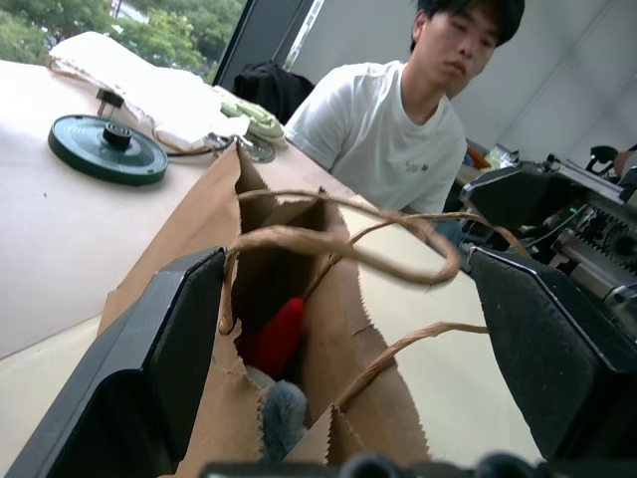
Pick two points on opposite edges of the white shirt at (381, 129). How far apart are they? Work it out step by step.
True span ≈ 40.9 cm
Opposite edges: (319, 82), (451, 183)
Apparent span = √((451 − 319)² + (183 − 82)²) = 166 px
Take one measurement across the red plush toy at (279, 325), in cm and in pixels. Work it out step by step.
True span ≈ 4.8 cm
Opposite edges: (255, 366), (297, 297)
Apparent span = √((297 − 255)² + (366 − 297)²) = 81 px
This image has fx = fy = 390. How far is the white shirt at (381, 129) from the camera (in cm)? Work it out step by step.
Depth = focal length × true span / apparent span = 390 × 40.9 / 166 = 96.1 cm
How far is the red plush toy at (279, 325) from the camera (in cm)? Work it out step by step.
Depth = focal length × true span / apparent span = 390 × 4.8 / 81 = 23.1 cm
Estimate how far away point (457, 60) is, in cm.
78.5
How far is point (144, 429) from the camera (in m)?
0.064
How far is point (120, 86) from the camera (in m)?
0.500
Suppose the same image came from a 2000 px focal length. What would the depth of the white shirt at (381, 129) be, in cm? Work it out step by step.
Depth = focal length × true span / apparent span = 2000 × 40.9 / 166 = 492.8 cm
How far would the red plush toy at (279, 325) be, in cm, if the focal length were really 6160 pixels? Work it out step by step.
Depth = focal length × true span / apparent span = 6160 × 4.8 / 81 = 365.0 cm
